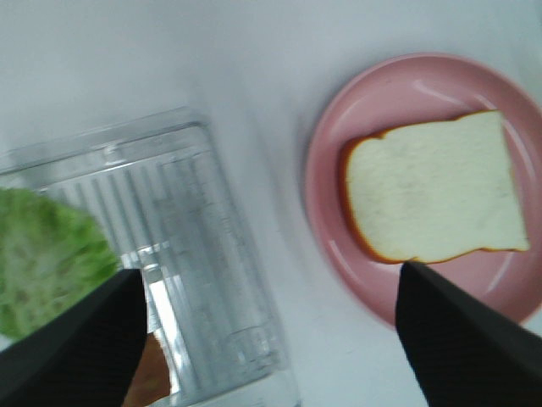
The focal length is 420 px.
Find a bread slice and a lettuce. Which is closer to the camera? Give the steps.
Bread slice: at (428, 192), depth: about 30.0 cm
Lettuce: at (57, 256), depth: about 26.9 cm
Compare the depths: 26.9 < 30.0
Closer: lettuce
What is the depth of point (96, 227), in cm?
28.2
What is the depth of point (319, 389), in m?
0.303
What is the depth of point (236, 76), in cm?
31.2
